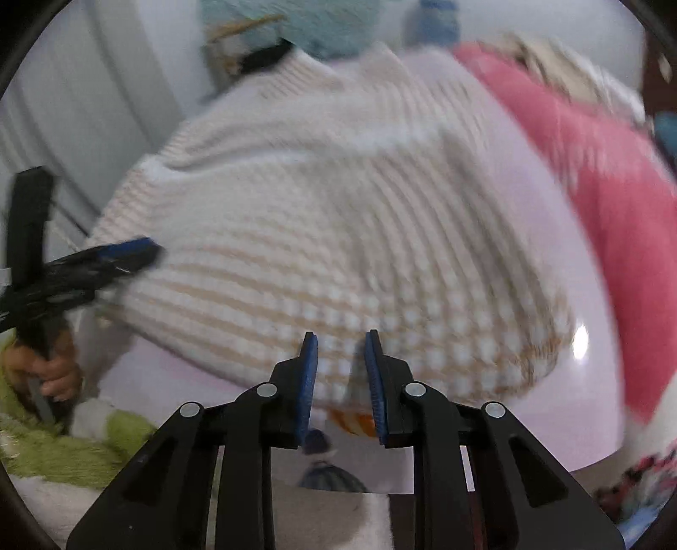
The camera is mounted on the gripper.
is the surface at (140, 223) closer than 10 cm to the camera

No.

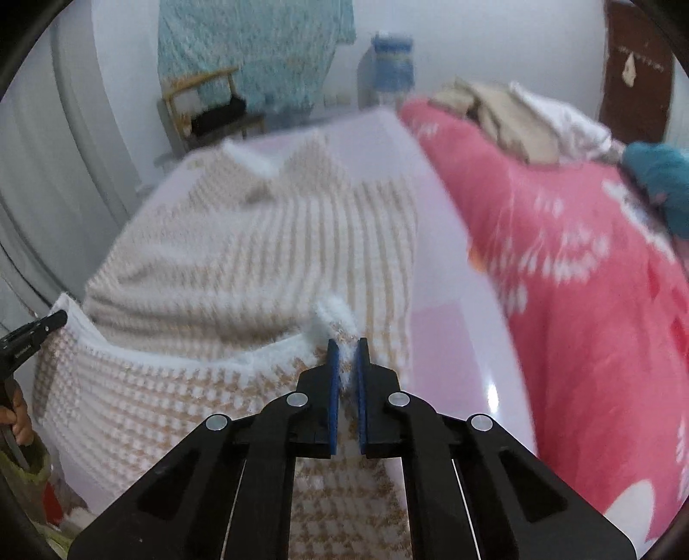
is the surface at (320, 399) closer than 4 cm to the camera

No.

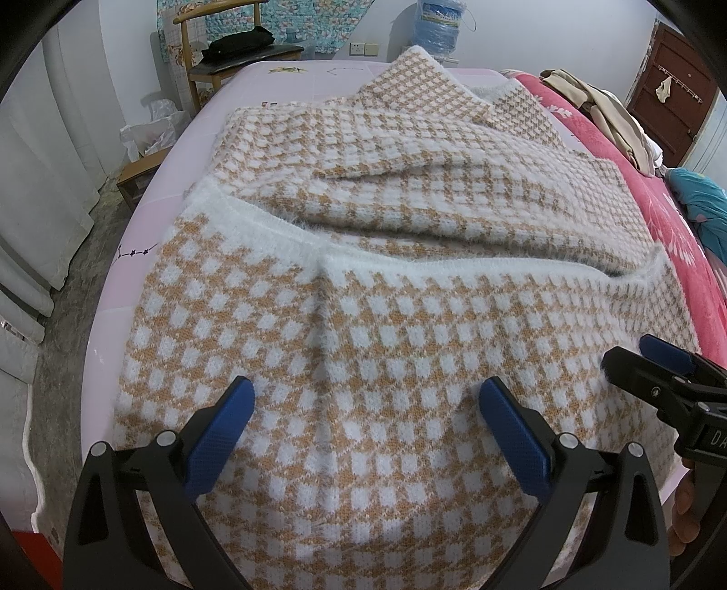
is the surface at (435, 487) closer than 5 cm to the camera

No.

